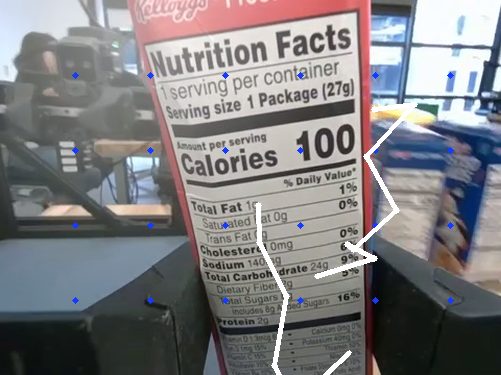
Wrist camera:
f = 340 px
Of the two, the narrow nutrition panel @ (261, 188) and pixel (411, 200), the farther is pixel (411, 200).
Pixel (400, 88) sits 434.3 cm from the camera.
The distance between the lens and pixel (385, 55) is 426.1 cm.
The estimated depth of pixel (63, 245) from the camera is 69.3 cm.
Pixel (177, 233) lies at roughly 73.8 cm from the camera.
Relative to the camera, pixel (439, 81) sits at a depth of 430.5 cm.
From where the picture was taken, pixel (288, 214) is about 6.8 cm away.
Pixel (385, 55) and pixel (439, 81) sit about 80.0 cm from each other.
